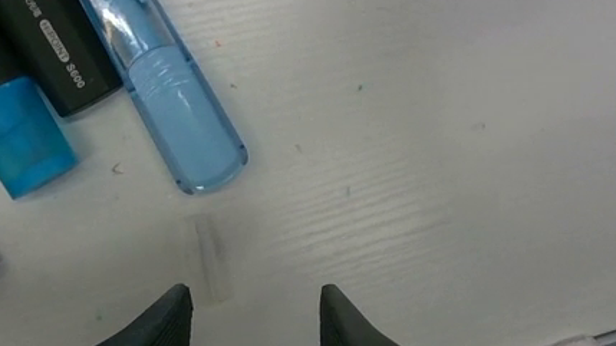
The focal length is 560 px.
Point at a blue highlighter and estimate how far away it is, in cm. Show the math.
Position in the image: (204, 152)
Opposite edges: (126, 85), (188, 52)
Apparent size = √((188 - 126)² + (85 - 52)²) = 70 px
True size ≈ 2.3 cm
Depth = focal length · true size / apparent size = 560 · 2.3 / 70 = 18.4 cm
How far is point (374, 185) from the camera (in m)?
0.211
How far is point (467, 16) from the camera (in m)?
0.206
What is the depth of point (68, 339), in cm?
20.5
